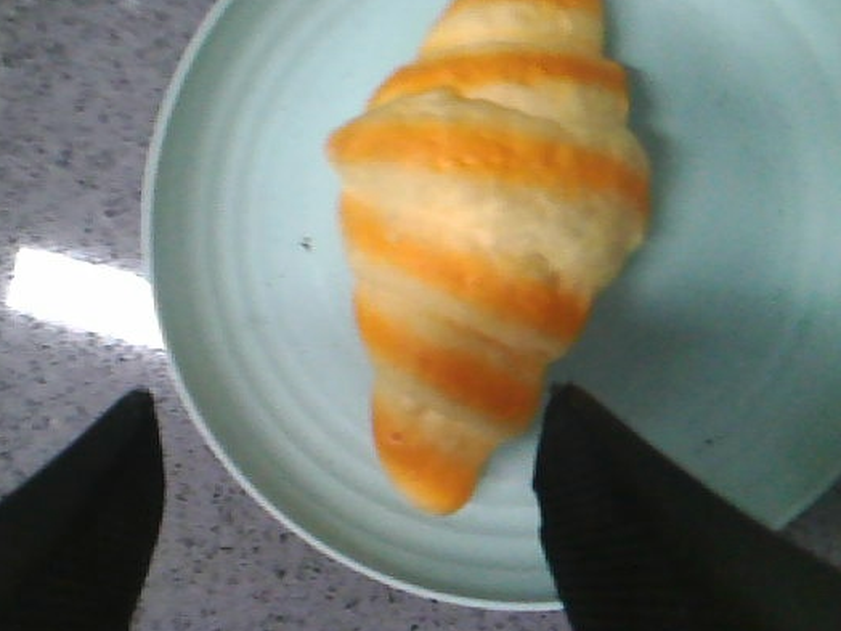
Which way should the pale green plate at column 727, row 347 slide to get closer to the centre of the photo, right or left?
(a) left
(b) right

(a)

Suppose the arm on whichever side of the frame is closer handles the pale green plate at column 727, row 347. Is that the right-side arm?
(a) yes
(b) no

(a)

